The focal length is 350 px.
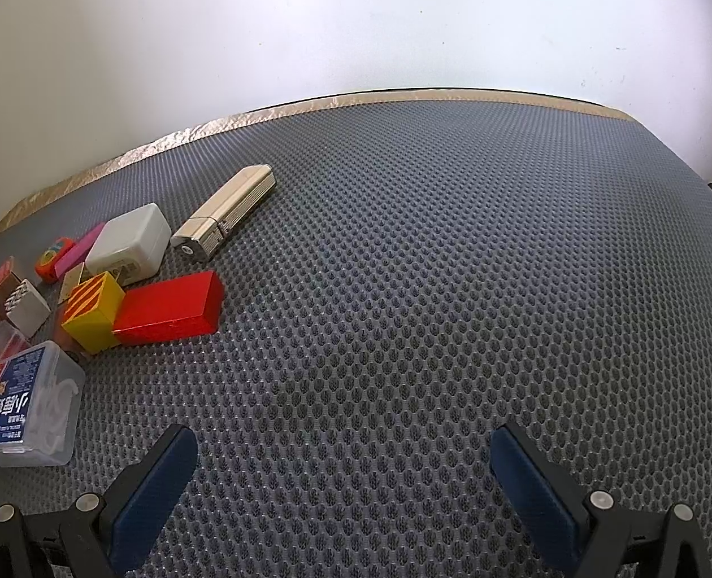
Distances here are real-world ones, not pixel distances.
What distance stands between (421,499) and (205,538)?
0.260ft

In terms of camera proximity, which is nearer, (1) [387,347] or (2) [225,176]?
(1) [387,347]

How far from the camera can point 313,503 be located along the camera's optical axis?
0.334 ft

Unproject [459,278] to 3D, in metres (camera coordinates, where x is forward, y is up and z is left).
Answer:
(0.157, 0.005, -0.048)

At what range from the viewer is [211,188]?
0.822 ft

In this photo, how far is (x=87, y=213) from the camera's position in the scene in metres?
0.29

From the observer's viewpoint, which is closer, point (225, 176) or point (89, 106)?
point (225, 176)

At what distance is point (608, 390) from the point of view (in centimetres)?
11.1

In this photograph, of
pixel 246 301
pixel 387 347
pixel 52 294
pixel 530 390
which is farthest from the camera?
pixel 52 294

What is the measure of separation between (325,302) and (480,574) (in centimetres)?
12.8

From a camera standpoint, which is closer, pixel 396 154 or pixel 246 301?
pixel 246 301

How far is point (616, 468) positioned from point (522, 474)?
55 millimetres

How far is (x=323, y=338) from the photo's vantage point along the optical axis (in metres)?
0.15

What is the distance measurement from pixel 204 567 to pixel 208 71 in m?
0.47

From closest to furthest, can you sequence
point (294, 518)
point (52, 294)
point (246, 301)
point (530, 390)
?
point (294, 518)
point (530, 390)
point (246, 301)
point (52, 294)

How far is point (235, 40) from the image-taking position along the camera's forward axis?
32.0 centimetres

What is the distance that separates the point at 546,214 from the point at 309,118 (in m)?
0.24

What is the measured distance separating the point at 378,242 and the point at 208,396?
0.11 meters

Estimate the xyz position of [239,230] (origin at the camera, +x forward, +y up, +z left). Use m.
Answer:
(0.204, 0.037, 0.071)

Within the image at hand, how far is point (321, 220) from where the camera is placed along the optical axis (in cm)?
19.9

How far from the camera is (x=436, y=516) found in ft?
0.31

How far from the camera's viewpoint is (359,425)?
119mm

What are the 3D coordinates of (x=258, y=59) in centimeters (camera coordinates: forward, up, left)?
(34.3, 28.0, 11.1)
